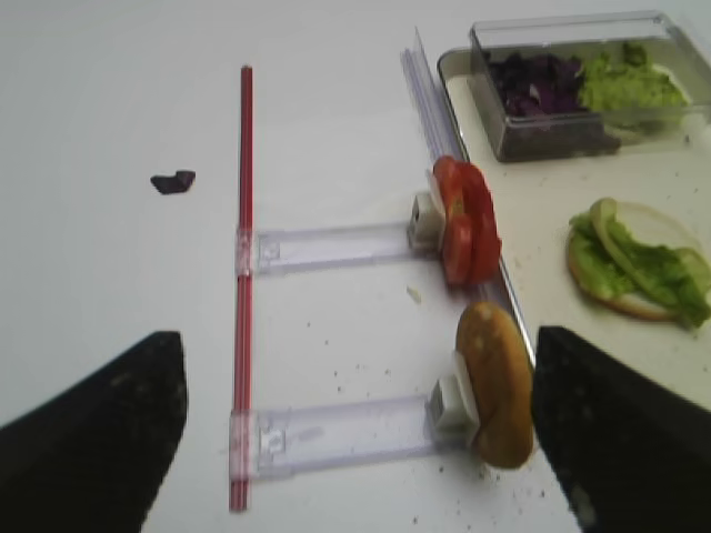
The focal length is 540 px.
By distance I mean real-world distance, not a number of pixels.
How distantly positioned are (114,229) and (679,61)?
1.717 ft

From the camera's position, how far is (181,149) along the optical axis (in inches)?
18.88

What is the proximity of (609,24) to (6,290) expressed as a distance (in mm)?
561

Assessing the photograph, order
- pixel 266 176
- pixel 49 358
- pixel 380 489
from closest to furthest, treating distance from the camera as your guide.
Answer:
1. pixel 380 489
2. pixel 49 358
3. pixel 266 176

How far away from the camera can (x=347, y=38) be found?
1.907ft

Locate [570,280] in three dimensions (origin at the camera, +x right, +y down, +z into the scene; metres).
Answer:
(0.156, 0.029, 0.400)

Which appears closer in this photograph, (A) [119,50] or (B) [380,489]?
(B) [380,489]

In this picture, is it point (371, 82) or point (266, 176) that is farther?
point (371, 82)

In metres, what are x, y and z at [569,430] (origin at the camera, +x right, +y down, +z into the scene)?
(0.040, 0.036, 0.103)

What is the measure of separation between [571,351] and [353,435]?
0.836 feet

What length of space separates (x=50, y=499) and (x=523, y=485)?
304 millimetres

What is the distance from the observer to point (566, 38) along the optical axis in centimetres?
52.3

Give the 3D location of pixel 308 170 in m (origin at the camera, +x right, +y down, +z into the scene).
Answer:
(-0.042, -0.060, 0.466)

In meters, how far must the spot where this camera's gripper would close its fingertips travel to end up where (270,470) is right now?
0.233

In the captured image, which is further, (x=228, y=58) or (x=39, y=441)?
(x=228, y=58)

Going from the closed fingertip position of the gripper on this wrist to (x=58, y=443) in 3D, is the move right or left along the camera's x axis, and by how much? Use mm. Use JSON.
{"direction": "left", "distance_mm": 41}

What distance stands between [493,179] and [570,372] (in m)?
0.374

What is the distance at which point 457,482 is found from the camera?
0.319 m

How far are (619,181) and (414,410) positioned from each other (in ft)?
0.875

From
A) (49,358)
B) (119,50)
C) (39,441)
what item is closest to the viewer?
(39,441)

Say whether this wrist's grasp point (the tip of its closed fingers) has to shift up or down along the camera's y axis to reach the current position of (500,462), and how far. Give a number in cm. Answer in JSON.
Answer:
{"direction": "down", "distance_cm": 8.7}

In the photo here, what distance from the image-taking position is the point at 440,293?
0.394 meters

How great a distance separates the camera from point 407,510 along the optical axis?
310 millimetres

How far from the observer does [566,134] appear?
17.88 inches

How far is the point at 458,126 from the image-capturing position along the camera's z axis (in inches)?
18.39

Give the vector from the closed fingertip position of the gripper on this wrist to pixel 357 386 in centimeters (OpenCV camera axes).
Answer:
(-0.1, 6.7, 23.1)

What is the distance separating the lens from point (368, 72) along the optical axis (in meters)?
0.546
